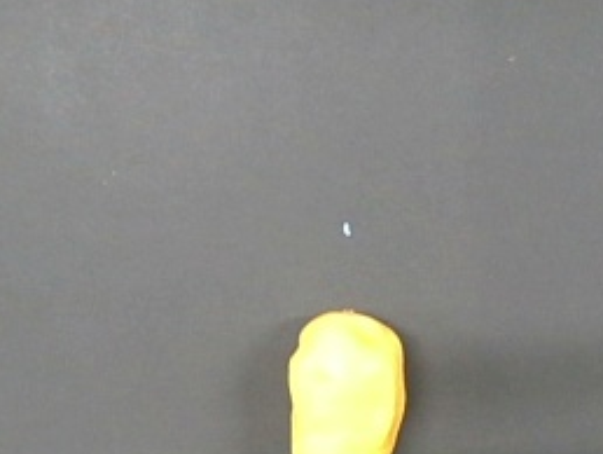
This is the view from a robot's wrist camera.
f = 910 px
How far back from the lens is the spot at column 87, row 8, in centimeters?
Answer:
48
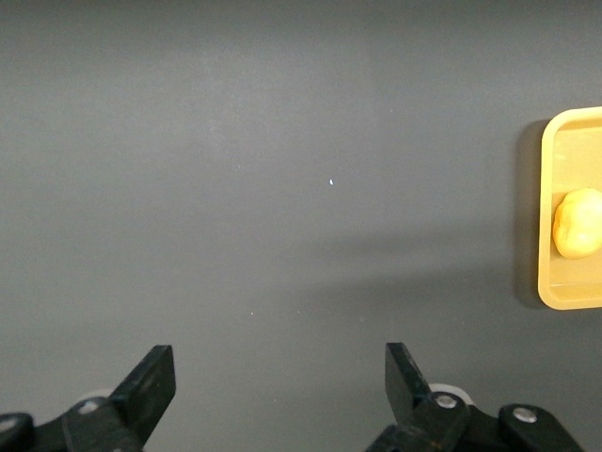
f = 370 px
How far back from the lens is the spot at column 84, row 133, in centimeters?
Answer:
49
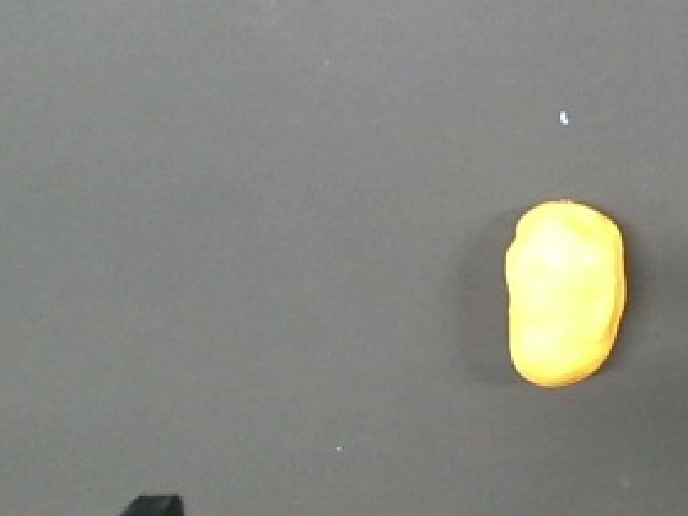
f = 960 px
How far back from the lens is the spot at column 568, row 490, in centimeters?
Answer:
52
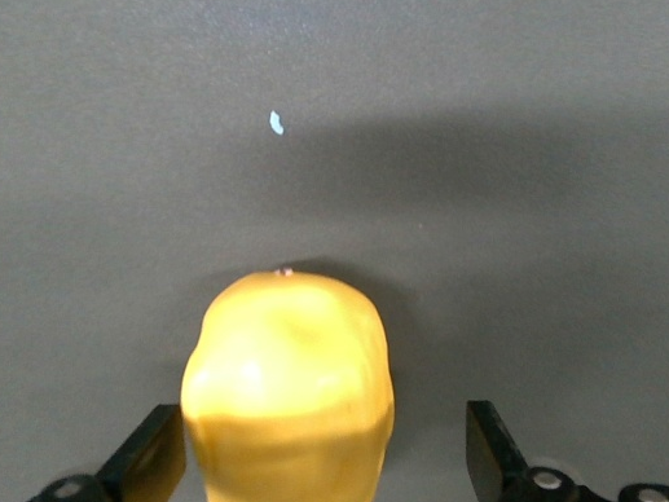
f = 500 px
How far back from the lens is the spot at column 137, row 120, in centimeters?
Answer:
15
